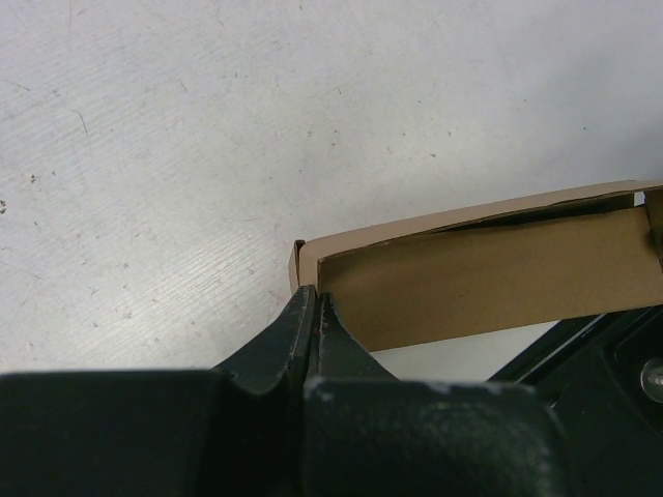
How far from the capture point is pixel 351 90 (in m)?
0.285

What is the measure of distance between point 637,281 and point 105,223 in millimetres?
292

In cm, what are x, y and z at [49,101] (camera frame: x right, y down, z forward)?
(-17.9, -9.7, 25.8)

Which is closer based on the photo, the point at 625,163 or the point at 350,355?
the point at 350,355

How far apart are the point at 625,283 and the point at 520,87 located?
0.596 ft

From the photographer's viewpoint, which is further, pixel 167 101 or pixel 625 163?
pixel 625 163

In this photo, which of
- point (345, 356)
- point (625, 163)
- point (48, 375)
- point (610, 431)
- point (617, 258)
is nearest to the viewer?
point (48, 375)

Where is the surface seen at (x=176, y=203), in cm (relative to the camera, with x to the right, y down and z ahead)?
(-9.8, -3.2, 26.0)

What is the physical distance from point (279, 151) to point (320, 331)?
196 mm

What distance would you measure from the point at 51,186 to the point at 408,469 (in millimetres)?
291

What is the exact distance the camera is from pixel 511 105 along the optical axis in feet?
0.982

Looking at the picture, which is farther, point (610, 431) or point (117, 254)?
point (610, 431)

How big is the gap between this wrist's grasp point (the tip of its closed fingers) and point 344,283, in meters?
0.027

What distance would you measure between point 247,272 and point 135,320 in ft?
0.241

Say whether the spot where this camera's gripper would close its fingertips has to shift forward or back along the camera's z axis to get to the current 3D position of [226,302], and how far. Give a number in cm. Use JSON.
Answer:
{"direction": "forward", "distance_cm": 10.7}

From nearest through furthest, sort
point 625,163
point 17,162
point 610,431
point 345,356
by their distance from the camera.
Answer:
point 345,356 < point 17,162 < point 610,431 < point 625,163

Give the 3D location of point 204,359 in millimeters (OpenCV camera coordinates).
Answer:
(-77, 66, 251)

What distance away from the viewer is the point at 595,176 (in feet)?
0.987

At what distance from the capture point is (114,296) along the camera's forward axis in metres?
0.248

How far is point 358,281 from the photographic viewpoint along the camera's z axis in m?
0.175

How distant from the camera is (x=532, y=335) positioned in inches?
11.05

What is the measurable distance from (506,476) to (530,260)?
17.2cm

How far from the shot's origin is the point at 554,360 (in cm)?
28.1

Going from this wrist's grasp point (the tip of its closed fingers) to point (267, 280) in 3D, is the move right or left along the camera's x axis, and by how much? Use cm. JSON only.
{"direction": "left", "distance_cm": 3.4}

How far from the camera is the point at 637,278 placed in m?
0.185

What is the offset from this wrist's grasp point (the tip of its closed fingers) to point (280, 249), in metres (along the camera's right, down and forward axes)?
(-0.027, -0.020, 0.116)

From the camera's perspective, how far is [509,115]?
29.8 centimetres
